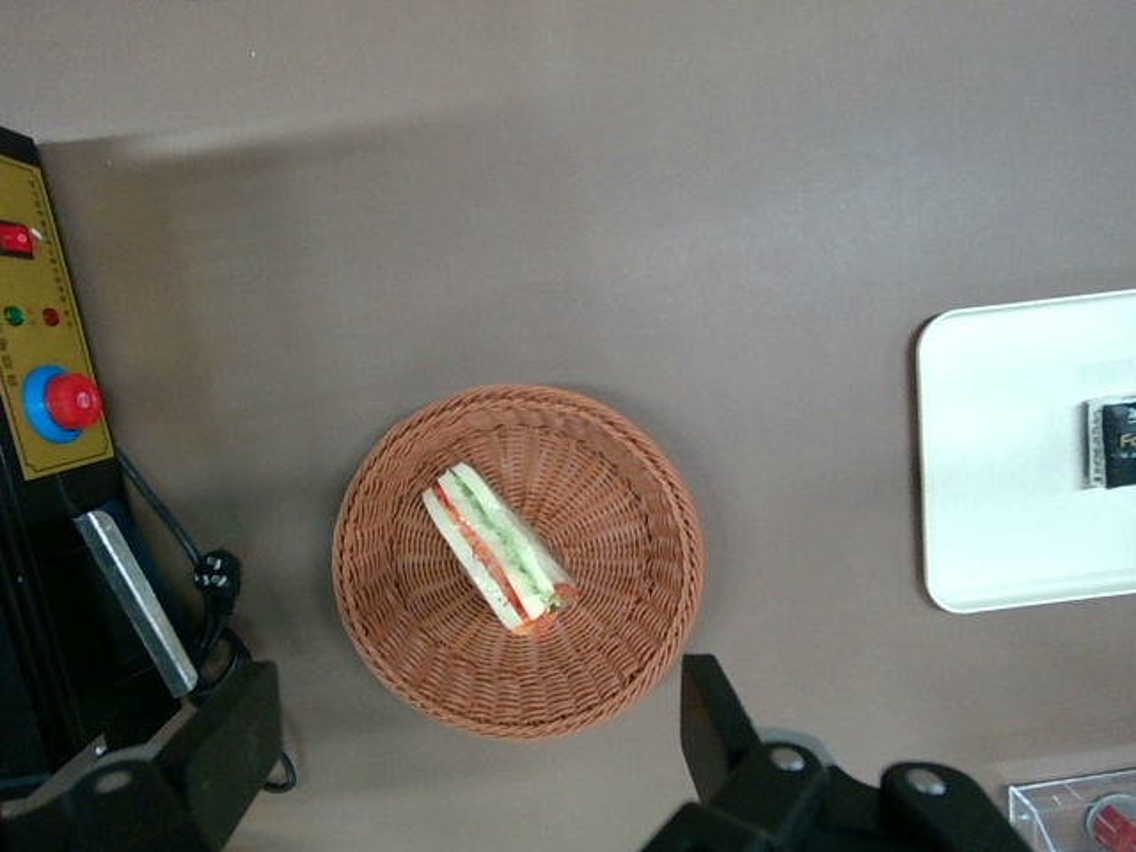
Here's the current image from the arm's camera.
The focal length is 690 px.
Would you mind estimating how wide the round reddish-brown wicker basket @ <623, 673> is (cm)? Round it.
29cm

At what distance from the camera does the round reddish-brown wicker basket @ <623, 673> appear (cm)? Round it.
About 57cm.

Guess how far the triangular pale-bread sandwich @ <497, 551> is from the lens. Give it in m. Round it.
Estimated at 0.50m.

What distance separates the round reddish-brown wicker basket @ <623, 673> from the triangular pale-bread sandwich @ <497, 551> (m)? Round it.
Somewhere around 0.16m.

